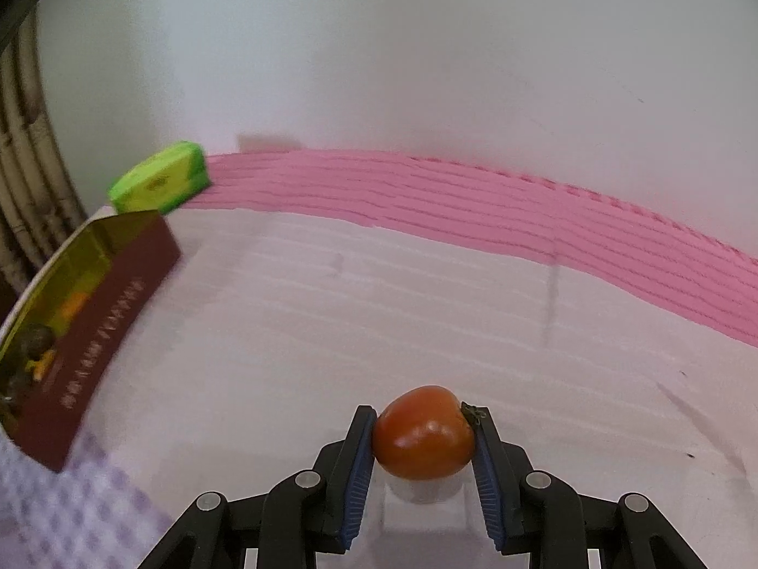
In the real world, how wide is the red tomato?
Roughly 33 mm.
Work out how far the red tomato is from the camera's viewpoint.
Roughly 102 mm.
